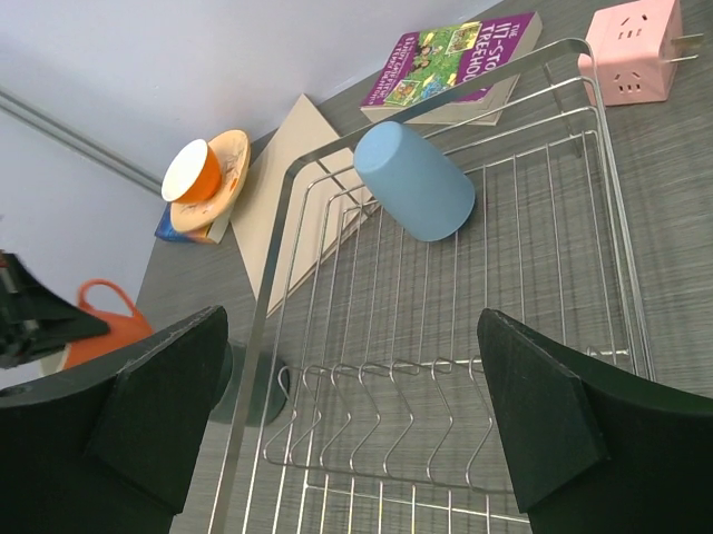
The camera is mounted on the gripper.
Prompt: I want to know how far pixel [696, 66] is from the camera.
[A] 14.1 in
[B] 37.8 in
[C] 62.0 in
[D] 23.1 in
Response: A

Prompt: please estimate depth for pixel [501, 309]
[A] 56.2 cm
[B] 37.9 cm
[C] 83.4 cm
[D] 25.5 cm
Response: B

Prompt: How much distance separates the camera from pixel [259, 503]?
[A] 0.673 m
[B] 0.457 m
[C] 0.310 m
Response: B

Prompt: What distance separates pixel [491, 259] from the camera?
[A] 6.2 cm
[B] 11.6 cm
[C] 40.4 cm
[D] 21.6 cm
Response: C

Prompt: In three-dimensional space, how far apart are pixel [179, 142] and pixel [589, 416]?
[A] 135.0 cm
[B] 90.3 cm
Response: B

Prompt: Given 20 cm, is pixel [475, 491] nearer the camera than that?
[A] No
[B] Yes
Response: A

